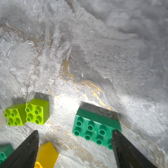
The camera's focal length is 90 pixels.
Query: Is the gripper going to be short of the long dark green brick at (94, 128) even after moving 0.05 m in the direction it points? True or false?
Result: false
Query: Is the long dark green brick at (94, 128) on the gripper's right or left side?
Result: right
